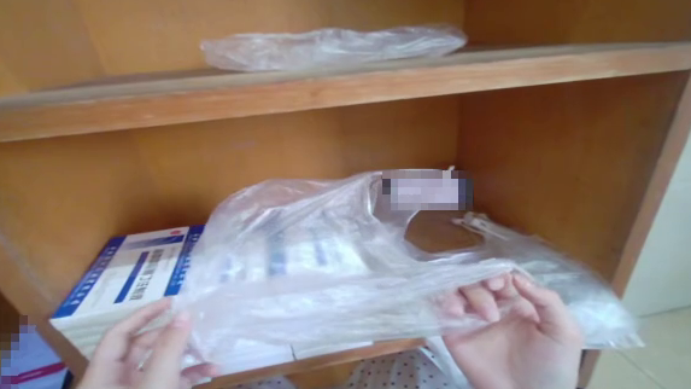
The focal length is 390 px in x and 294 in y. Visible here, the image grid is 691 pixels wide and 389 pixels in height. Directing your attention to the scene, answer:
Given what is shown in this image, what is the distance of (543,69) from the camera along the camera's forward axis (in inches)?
10.66

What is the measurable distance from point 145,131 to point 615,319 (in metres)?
0.645

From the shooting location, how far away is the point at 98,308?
0.294 metres

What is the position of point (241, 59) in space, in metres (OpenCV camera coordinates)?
(-0.088, -0.151, 0.327)

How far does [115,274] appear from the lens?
338 mm

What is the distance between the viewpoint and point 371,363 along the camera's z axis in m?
0.612

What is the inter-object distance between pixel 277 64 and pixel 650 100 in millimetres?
322

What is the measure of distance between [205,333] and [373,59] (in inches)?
11.91

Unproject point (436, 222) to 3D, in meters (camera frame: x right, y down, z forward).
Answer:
(0.145, 0.059, 0.630)

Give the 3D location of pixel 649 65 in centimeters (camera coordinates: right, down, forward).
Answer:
(22.1, -12.4, 28.9)

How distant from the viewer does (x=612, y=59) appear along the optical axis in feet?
0.909

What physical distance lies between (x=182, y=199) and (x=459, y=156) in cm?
48.5

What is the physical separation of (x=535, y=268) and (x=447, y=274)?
27.6 cm

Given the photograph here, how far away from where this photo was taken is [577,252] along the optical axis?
18.71 inches

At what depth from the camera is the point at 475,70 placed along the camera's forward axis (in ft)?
0.857

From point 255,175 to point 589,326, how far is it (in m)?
0.504

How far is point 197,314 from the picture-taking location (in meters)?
0.249

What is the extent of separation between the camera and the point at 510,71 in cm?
26.6
